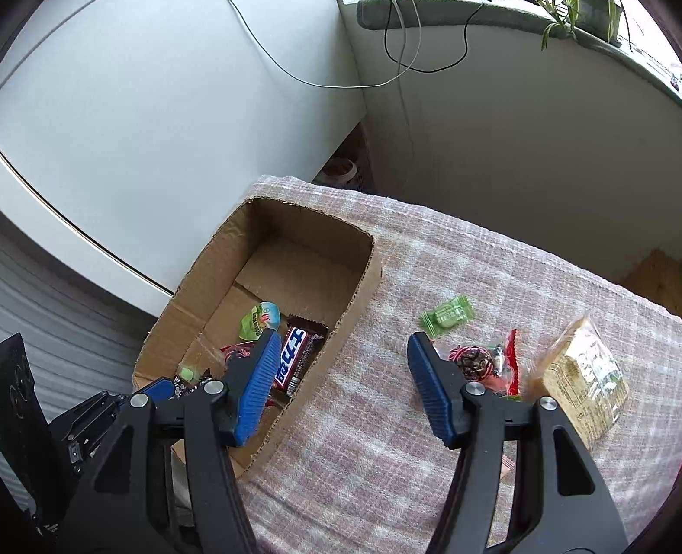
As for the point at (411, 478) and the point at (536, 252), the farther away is the point at (536, 252).
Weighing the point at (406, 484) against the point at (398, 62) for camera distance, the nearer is the point at (406, 484).
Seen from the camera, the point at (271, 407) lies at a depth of 225 millimetres.
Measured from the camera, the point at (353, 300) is 193 millimetres away.
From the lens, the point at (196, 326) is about 279 millimetres away.
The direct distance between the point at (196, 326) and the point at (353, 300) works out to 203 millimetres.
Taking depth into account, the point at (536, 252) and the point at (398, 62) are 477 millimetres apart.
